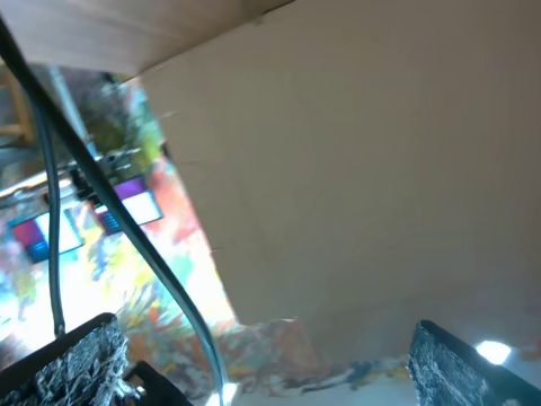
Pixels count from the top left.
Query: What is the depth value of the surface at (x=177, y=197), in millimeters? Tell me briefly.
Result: Depth: 2459mm.
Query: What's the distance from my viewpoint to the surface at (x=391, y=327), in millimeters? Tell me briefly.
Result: Approximately 824mm.
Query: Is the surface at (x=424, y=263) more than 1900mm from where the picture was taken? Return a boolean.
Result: false
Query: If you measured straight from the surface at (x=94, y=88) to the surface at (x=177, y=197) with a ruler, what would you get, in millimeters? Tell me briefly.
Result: Looks like 909mm.
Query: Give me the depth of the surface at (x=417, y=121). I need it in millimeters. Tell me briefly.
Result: 700mm, roughly.
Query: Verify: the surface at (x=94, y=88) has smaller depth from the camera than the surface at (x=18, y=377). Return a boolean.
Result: false
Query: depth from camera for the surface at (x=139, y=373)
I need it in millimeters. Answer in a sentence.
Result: I'd say 266mm.
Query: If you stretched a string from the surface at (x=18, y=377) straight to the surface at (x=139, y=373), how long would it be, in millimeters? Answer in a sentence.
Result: My estimate is 234mm.
